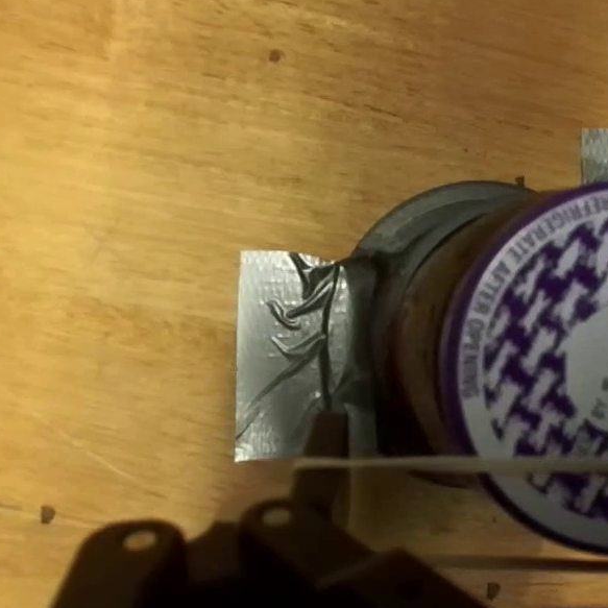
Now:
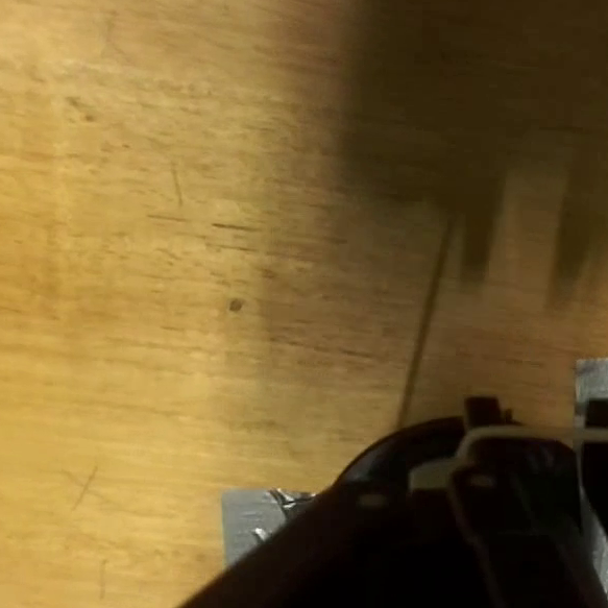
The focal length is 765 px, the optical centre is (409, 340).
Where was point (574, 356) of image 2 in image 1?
[579, 125]
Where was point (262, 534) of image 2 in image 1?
[277, 306]
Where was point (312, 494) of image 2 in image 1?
[331, 261]
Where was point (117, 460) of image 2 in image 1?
[139, 213]
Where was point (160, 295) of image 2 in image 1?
[206, 41]
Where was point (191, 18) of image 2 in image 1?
out of view
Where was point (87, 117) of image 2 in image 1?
out of view
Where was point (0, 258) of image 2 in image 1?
out of view
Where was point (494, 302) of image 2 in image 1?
[506, 69]
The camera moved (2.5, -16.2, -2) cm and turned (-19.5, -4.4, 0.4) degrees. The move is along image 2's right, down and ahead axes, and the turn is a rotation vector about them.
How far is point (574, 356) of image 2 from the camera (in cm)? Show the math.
Match in image 1: (579, 125)
Lens distortion: small
Corrected for the turn = (579, 125) rotated by (19.5, 4.4, -0.4) degrees = (677, -211)
Parallax in y = -211 - 356 = -567 px
Pixels from centre = -211 - 340 = -551 px
Depth = (focal length * move down - pixels from centre * move ahead) / parallax = (765 * (-16.2) - (-551) * (-2)) / (-567) = (-12393 - 1102) / (-567) = -13495 / (-567) = 23.8 cm
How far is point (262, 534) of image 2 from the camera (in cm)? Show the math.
Match in image 1: (277, 306)
Lens distortion: small
Corrected for the turn = (277, 306) rotated by (19.5, 4.4, -0.4) degrees = (328, 33)
Parallax in y = 33 - 534 = -501 px
Pixels from centre = 33 - 340 = -307 px
Depth = (focal length * move down - pixels from centre * move ahead) / parallax = (765 * (-16.2) - (-307) * (-2)) / (-501) = (-12393 - 614) / (-501) = -13007 / (-501) = 26.0 cm
